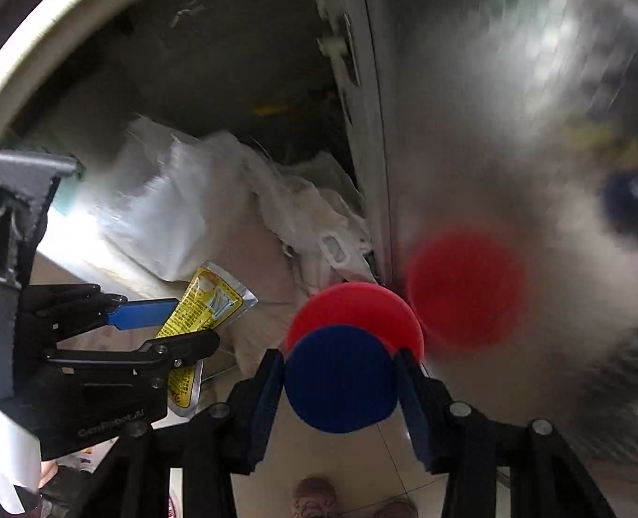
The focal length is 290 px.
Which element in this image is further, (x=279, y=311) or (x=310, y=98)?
(x=279, y=311)

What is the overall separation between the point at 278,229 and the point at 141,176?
0.698ft

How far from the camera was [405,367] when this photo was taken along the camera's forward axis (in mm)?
95

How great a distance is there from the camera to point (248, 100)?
0.365m

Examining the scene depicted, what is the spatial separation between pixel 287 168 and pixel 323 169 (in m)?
0.052

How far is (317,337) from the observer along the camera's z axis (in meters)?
0.105

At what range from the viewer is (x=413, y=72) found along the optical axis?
11.9 cm

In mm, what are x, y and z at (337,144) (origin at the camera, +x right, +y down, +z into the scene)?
(26, -174, 410)

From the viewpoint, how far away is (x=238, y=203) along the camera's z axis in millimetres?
360

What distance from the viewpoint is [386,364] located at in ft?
0.332

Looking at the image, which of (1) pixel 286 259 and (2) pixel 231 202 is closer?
(2) pixel 231 202

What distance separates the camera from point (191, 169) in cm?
24.1

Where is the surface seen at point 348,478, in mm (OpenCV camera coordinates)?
(59, 502, 512)

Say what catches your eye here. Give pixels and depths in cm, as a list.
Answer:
- blue lid (340,379): 10.0 cm

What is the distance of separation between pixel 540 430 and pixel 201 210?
318mm

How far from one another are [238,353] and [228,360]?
0.111 meters

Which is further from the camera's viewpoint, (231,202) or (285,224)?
(285,224)

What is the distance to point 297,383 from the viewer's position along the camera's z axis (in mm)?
101
